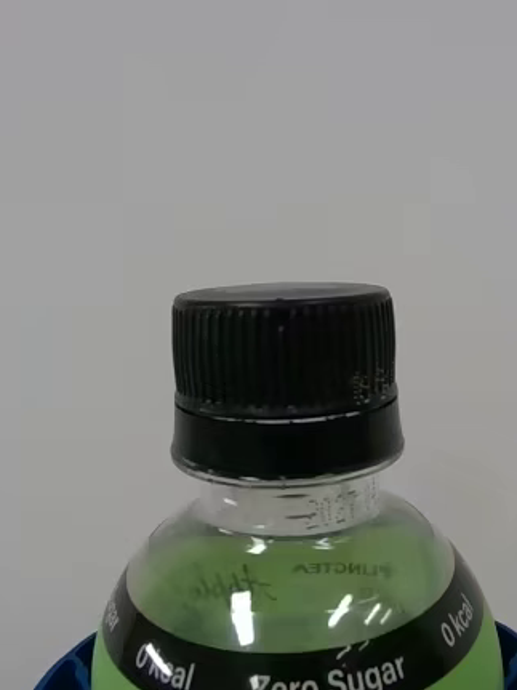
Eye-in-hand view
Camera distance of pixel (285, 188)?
Approximately 0.250 meters.

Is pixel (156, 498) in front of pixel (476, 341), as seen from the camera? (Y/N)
N.

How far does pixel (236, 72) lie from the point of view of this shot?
Approximately 0.252 meters.

